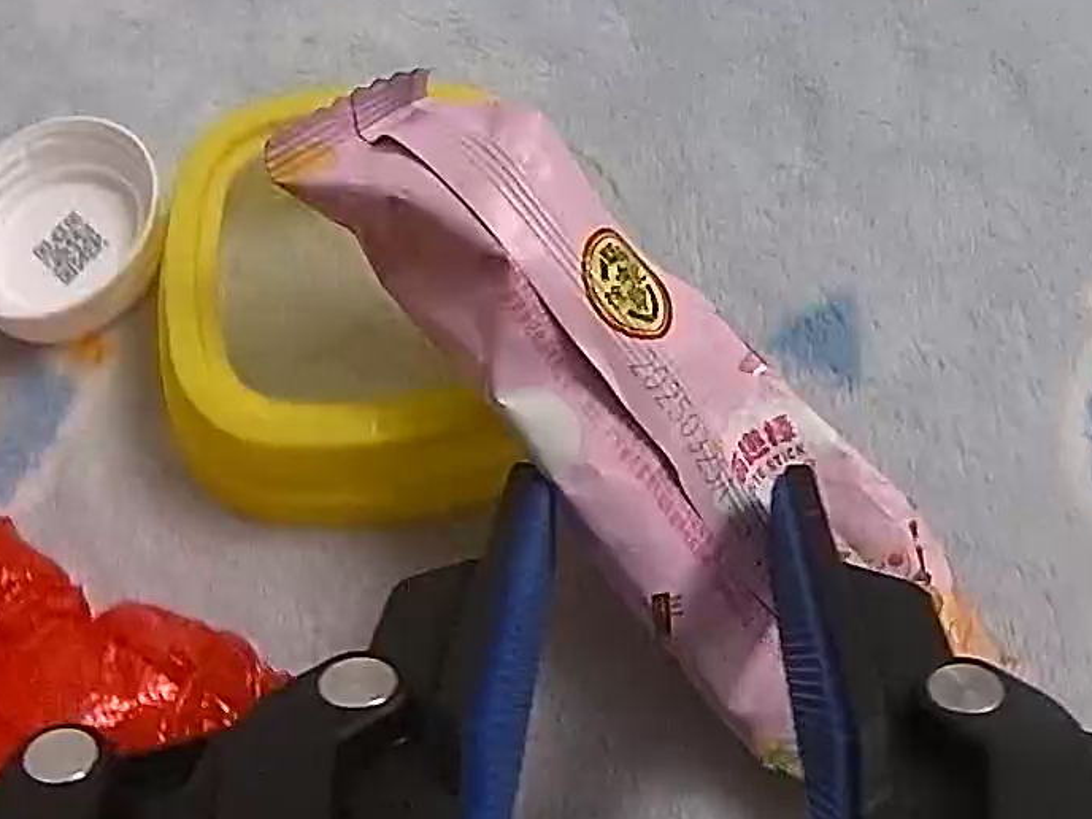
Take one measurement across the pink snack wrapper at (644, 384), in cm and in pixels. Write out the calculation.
Actual size: about 2.9 cm
Edge pixels: (543, 469), (722, 320)
Size in the image = sqrt((722 - 543)^2 + (469 - 320)^2) = 233 px
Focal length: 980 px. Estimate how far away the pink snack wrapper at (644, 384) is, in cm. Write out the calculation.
Depth = focal length * actual size / size in the image = 980 * 2.9 / 233 = 12.2 cm
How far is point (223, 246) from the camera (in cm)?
15.0
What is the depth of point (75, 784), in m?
0.06
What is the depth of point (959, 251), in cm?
17.6
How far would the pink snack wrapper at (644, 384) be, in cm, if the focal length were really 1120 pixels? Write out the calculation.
Depth = focal length * actual size / size in the image = 1120 * 2.9 / 233 = 13.9 cm
